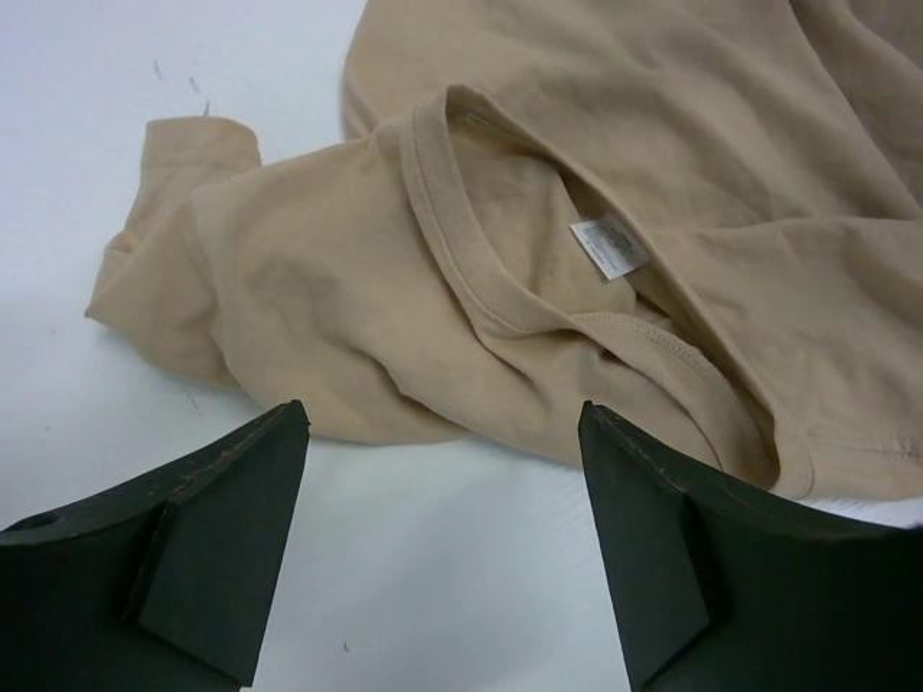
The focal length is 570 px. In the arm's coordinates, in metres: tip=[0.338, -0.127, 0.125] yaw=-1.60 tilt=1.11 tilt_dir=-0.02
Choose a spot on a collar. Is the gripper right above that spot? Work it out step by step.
Collar: at (476, 273)
Going straight down, the gripper lands at: (461, 447)
Error right in the image ≈ 0.010 m
Error up in the image ≈ 0.070 m
Image right, in the arm's axes = (cos(yaw), sin(yaw)) = (cos(-1.60), sin(-1.60)) = (-0.029, -1.000)
Image up, in the arm's axes = (-sin(yaw), cos(yaw)) = (1.000, -0.029)
Move = error right × image right + error up × image up = 0.010 × (-0.029, -1.000) + 0.070 × (1.000, -0.029) = (0.070, -0.012) m
Goal = tip + move = (0.338, -0.127) + (0.070, -0.012) = (0.408, -0.139) m
Distance to move = √(0.070² + (-0.012)²) = 0.071 m
Lined up (within 0.02 m)? 0.071 ≥ 0.02, so no
